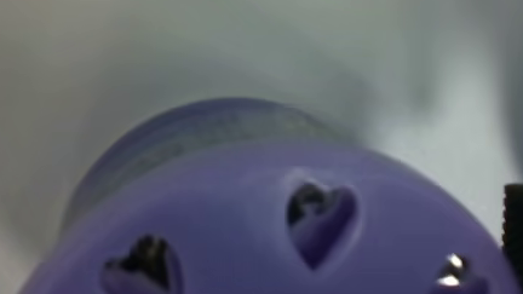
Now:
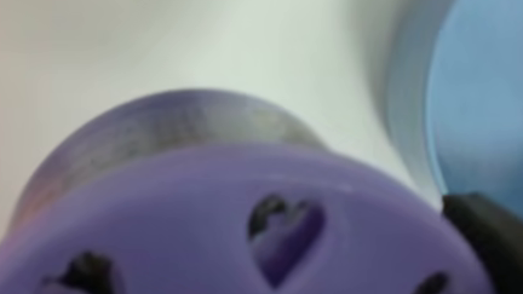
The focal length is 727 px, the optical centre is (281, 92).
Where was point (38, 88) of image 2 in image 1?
out of view
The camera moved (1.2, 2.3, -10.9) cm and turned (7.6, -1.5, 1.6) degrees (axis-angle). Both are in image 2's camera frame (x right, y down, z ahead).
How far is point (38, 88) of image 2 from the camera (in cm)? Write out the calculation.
In image 1: out of view, so can't triangulate
Depth by eye ≈ 23.5 cm
